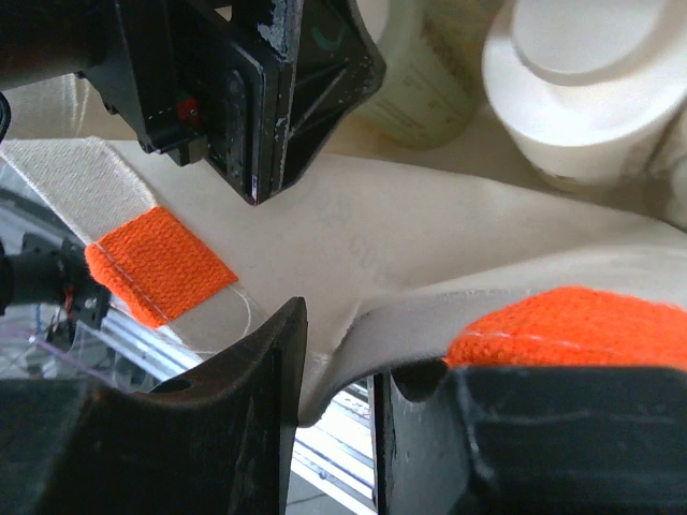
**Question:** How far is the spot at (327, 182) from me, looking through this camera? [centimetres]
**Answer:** ~20.0 cm.

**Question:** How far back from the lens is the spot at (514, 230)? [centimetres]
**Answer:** ~20.5 cm.

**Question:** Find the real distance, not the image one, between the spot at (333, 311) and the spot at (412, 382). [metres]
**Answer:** ~0.098 m.

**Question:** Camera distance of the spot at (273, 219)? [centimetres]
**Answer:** ~18.5 cm.

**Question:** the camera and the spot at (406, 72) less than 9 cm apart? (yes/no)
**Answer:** No.

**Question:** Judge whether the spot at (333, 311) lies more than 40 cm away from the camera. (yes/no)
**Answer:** No.

